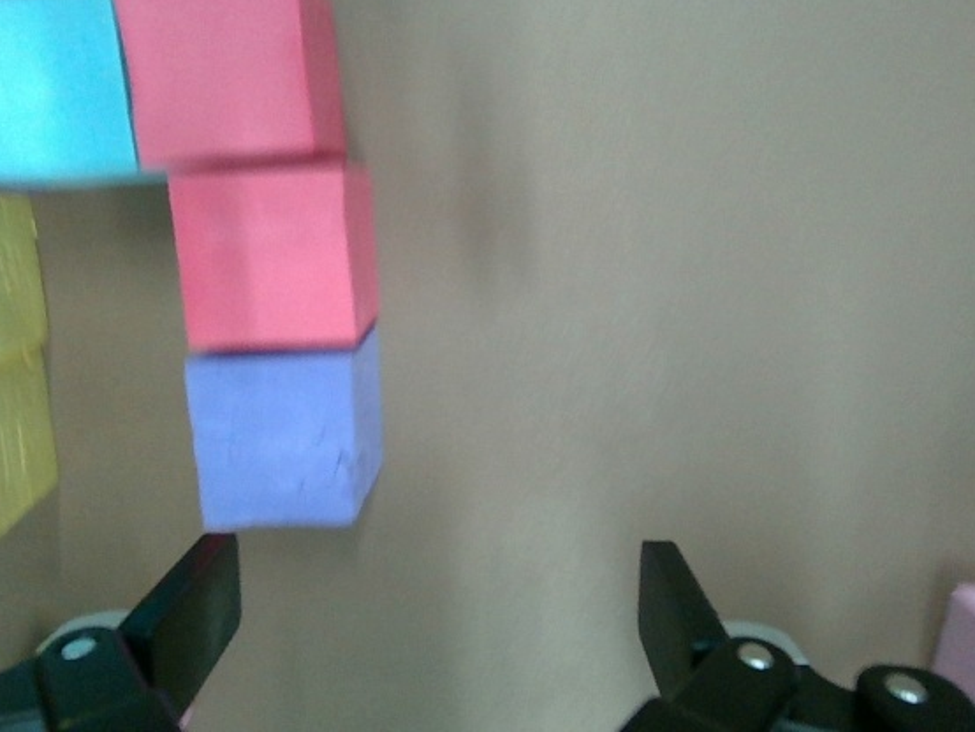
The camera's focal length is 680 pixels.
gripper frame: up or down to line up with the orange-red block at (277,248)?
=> up
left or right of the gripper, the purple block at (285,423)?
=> left
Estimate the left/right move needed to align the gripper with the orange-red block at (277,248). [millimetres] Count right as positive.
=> -59
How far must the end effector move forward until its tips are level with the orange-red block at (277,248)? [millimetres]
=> 71
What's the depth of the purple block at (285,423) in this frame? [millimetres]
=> 236
